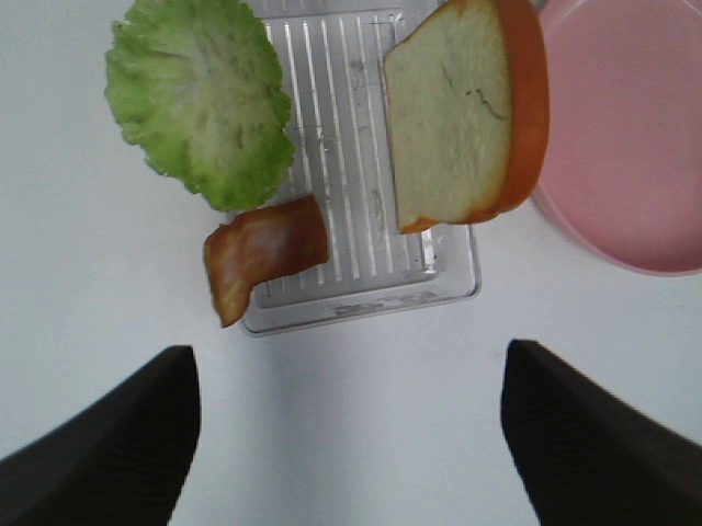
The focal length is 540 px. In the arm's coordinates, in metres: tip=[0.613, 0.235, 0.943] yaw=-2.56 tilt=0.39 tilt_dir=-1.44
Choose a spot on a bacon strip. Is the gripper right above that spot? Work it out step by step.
Bacon strip: pixel (274, 241)
Spot straight below the gripper: (280, 284)
Offset right in the image ≈ -0.004 m
Offset up in the image ≈ 0.027 m
Image right, in the arm's axes = (cos(yaw), sin(yaw)) = (cos(-2.56), sin(-2.56)) = (-0.836, -0.549)
Image up, in the arm's axes = (-sin(yaw), cos(yaw)) = (0.549, -0.836)
Move = offset right * image right + offset up * image up = -0.004 * (-0.836, -0.549) + 0.027 * (0.549, -0.836) = (0.018, -0.020) m
Target = tip + move = (0.613, 0.235) + (0.018, -0.020) = (0.631, 0.215) m
Length of the move = sqrt(0.018^2 + (-0.020)^2) = 0.027 m
Lined up (within 0.02 m)? 0.027 >= 0.02, so no
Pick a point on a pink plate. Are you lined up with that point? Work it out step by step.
Pink plate: pixel (620, 185)
Spot straight below the gripper: (280, 284)
Offset right in the image ≈ 0.226 m
Offset up in the image ≈ 0.067 m
Image right, in the arm's axes = (cos(yaw), sin(yaw)) = (cos(-2.56), sin(-2.56)) = (-0.836, -0.549)
Image up, in the arm's axes = (-sin(yaw), cos(yaw)) = (0.549, -0.836)
Move = offset right * image right + offset up * image up = 0.226 * (-0.836, -0.549) + 0.067 * (0.549, -0.836) = (-0.152, -0.180) m
Target = tip + move = (0.613, 0.235) + (-0.152, -0.180) = (0.461, 0.055) m
Length of the move = sqrt((-0.152)^2 + (-0.180)^2) = 0.236 m
Lined up (within 0.02 m)? 0.236 >= 0.02, so no
